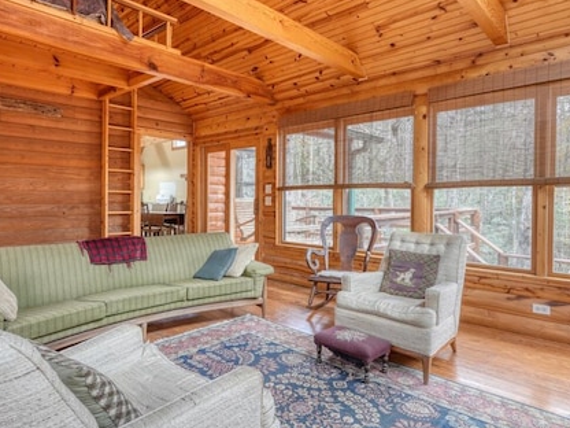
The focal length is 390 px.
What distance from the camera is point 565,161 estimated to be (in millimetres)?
3495

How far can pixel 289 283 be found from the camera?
18.6 ft

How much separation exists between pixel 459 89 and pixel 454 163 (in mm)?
746

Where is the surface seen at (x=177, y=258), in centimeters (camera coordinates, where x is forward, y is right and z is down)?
(403, -112, 46)

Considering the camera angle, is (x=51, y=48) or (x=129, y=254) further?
(x=51, y=48)

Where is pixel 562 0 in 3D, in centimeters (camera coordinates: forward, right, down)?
(320, 224, -173)

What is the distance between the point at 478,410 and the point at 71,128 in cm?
596

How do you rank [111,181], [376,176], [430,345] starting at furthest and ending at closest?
1. [111,181]
2. [376,176]
3. [430,345]

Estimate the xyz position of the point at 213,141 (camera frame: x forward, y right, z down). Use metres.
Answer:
(6.82, -1.28, -1.28)

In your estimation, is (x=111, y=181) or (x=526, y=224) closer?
(x=526, y=224)

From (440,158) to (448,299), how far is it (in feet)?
6.02

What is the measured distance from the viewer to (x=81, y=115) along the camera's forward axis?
577cm

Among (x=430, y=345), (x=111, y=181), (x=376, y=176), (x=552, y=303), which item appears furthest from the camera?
(x=111, y=181)

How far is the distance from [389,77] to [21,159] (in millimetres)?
4944

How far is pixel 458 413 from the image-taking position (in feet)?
7.61

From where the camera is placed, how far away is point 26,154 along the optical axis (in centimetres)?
525

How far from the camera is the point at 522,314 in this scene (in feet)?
12.2

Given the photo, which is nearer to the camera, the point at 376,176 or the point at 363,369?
the point at 363,369

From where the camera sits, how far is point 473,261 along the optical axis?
4.10 meters

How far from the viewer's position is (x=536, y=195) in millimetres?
3678

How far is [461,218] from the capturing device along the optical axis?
4167 mm

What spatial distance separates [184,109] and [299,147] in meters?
2.59

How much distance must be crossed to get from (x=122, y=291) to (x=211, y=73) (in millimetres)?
2824
